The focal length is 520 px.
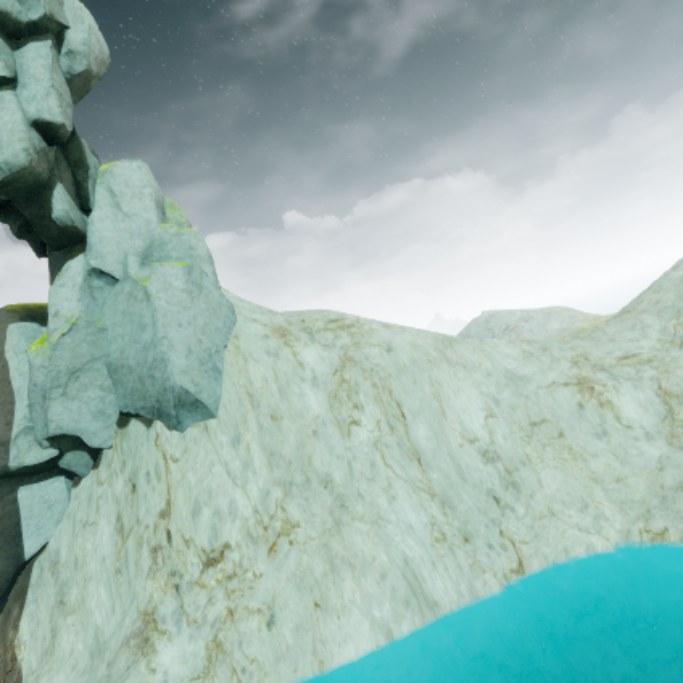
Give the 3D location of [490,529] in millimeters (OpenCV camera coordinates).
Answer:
(4929, 6074, 17829)

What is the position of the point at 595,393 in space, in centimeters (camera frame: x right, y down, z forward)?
(960, 189, 1970)

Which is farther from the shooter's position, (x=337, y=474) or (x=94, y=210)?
(x=94, y=210)

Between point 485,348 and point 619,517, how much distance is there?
8.05 meters

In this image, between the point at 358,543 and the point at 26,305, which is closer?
the point at 358,543

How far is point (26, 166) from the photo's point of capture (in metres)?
17.0

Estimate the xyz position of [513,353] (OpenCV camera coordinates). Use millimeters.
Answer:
(7363, 422, 22203)

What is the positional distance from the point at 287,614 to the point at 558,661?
7.81 m

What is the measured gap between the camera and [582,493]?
1792 centimetres

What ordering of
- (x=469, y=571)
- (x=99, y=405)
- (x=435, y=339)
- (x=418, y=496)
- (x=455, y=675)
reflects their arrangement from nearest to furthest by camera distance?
(x=455, y=675), (x=469, y=571), (x=418, y=496), (x=99, y=405), (x=435, y=339)

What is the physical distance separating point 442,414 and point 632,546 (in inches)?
278

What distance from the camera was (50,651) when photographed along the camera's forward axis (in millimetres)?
19344

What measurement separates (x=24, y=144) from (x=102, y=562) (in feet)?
48.6

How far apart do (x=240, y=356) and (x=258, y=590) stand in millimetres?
8163

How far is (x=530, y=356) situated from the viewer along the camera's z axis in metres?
21.9

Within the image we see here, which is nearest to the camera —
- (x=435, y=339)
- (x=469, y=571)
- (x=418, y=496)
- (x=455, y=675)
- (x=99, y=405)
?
(x=455, y=675)

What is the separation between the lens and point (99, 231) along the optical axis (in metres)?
20.4

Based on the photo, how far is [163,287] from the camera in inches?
772

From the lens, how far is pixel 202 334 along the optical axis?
20328 mm

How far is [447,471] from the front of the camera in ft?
62.5

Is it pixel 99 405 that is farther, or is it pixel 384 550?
pixel 99 405

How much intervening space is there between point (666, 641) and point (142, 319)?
62.5ft

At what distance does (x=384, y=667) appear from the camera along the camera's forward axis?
15645mm
